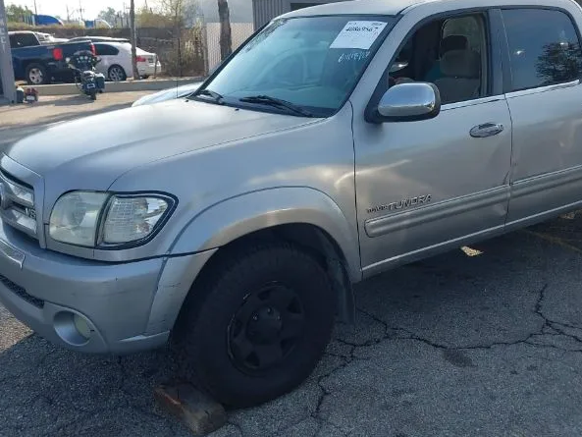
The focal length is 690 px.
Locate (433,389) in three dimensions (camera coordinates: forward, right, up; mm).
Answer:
(3502, 725, -869)

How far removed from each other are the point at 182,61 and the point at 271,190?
80.3ft

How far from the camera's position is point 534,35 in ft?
14.4

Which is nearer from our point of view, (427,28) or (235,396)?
(235,396)

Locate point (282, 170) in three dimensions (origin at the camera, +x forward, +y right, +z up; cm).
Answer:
(320, -4, 22)

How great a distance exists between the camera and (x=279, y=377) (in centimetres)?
339

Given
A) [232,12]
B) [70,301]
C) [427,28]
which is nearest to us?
[70,301]

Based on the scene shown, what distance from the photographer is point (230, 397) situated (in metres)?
3.25

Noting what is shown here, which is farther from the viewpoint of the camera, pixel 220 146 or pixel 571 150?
pixel 571 150

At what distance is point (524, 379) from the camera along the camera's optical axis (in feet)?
11.7

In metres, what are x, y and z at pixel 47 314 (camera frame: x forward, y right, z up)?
(3.05, -1.04, -0.41)

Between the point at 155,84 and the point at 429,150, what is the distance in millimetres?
18536

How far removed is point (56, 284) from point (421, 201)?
6.20 ft

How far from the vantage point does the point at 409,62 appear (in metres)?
4.42

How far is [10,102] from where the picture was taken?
17.1 m

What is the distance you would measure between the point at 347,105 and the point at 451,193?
84 cm

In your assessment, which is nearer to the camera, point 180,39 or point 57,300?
point 57,300

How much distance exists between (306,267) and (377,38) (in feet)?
4.42

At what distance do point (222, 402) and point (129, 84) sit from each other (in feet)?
61.0

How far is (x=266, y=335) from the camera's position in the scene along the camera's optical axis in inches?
129

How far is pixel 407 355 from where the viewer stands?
12.7 feet

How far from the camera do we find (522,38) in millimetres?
4307

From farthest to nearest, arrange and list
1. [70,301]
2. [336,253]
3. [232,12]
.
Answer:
1. [232,12]
2. [336,253]
3. [70,301]
